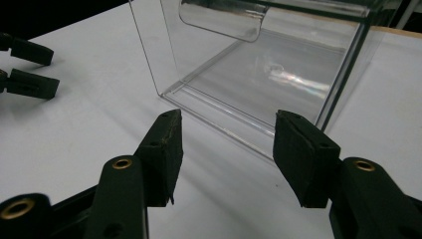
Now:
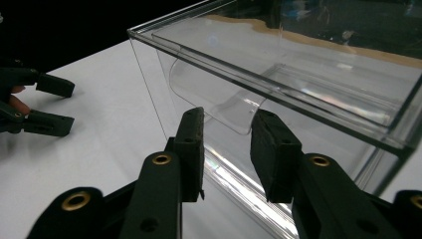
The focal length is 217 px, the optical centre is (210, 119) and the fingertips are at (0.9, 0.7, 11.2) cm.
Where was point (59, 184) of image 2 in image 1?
[52, 139]
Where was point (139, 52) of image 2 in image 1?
out of view
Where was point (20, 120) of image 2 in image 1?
[2, 79]
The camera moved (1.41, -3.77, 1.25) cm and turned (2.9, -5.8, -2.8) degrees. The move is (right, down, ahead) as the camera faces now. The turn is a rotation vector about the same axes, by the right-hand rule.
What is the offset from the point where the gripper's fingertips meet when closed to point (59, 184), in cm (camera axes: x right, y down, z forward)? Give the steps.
Same point in image 1: (52, 139)
Lens distortion: small
Corrected for the turn = (52, 139) rotated by (-2.9, 5.8, 2.8) degrees = (82, 142)
Shift in y = 142 - 184 = -42 px
Pixels from centre = 142 - 119 = 23 px
Depth = (focal length * move down - pixels from centre * move ahead) / shift = (217 * (-3.77) - 23 * 1.25) / (-42) = (-818.09 - 28.75) / (-42) = -846.84 / (-42) = 20.2 cm
Right of the camera: about -14.2 cm
Down from the camera: about 6.2 cm
Offset = (right, down, depth) - fingertips = (-14.2, 6.2, 20.2) - (0.9, 0.7, 11.2) = (-15.1, 5.5, 9.0) cm
Between the fingers? no
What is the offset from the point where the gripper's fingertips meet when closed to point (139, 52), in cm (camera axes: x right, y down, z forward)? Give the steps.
Same point in image 1: out of view, so can't triangulate
Estimated depth: about 14.5 cm
Right of the camera = (x - centre x) * depth / focal length = (139 - 210) * 14.5 / 217 = -4.7 cm
Down from the camera = (y - centre y) * depth / focal length = (52 - 119) * 14.5 / 217 = -4.5 cm
Offset = (right, down, depth) - fingertips = (-4.7, -4.5, 14.5) - (0.9, 0.7, 11.2) = (-5.6, -5.2, 3.3) cm
Between the fingers? no
